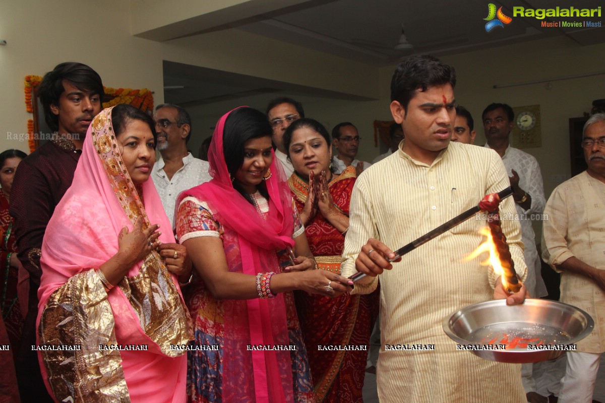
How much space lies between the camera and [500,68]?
9.33 m

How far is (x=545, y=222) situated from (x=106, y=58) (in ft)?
15.4

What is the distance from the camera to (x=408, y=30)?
26.2ft

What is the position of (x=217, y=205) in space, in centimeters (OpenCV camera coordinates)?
(-36, 2, 225)

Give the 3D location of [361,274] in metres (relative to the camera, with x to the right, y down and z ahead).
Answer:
(0.20, 0.25, 1.80)

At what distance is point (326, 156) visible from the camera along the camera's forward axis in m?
3.17

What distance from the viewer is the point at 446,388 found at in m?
1.88

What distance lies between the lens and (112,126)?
212 cm

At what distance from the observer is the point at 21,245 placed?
7.28ft

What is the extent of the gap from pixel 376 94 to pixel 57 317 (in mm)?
9427

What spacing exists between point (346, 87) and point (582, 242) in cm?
700

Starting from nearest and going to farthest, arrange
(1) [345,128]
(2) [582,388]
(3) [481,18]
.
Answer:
(2) [582,388] < (1) [345,128] < (3) [481,18]

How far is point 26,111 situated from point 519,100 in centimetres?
766

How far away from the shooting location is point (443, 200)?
200cm

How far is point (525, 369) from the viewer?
4.10 m

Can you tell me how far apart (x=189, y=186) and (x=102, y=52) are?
2.70 m

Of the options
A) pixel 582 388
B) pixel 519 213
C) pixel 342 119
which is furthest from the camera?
pixel 342 119

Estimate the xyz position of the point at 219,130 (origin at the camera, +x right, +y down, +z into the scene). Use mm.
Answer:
(-367, -314, 2338)

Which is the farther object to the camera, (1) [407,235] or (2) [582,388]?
(2) [582,388]

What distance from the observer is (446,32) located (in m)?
8.27

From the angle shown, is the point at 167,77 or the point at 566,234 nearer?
the point at 566,234

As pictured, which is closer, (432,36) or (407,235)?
(407,235)

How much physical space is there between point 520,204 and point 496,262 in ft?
8.43
